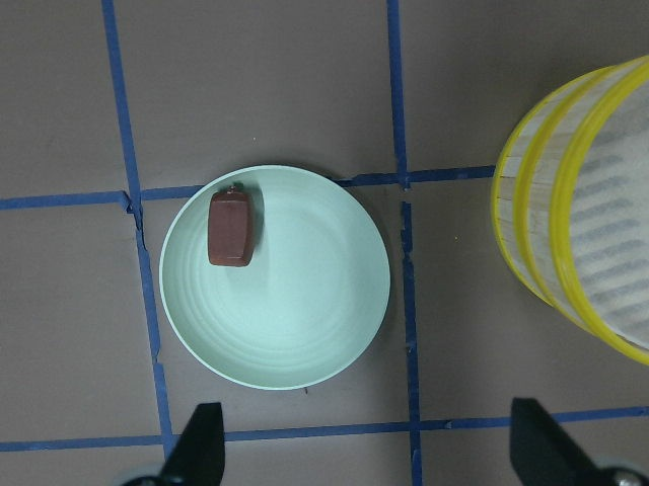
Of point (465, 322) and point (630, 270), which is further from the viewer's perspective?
point (465, 322)

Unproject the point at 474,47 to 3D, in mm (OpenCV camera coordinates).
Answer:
(126, -169, 406)

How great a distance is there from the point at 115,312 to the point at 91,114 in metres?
0.18

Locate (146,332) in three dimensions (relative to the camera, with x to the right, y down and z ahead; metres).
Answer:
(-0.175, 0.087, 0.450)

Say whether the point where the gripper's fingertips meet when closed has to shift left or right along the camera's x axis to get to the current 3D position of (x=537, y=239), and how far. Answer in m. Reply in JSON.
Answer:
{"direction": "right", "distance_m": 0.138}

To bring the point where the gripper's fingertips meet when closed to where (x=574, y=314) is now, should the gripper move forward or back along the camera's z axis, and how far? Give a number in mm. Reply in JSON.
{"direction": "forward", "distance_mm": 178}

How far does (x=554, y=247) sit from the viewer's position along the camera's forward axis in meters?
0.31

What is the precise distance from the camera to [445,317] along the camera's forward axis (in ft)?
1.46

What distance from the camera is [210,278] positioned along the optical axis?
43.5cm

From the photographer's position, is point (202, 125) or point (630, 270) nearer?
point (630, 270)

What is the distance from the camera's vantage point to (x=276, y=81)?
16.22 inches

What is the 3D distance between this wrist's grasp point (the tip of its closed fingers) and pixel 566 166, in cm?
23.1

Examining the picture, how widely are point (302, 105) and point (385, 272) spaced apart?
0.544 ft

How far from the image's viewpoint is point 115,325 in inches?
17.70

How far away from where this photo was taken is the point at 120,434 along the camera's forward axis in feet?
1.54

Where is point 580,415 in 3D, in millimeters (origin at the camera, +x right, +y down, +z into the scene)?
(247, 171, 459)

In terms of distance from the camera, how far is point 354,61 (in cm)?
40.9

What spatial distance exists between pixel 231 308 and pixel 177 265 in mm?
63

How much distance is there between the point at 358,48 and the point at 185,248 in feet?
0.77

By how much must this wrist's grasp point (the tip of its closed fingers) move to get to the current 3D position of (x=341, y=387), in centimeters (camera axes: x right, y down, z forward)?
(0.0, 8.3, 29.7)

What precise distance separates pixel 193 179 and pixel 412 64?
220 mm

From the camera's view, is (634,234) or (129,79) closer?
(634,234)

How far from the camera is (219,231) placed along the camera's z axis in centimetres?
38.7

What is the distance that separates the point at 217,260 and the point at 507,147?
267 mm

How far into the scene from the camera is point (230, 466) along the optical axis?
1.548 ft
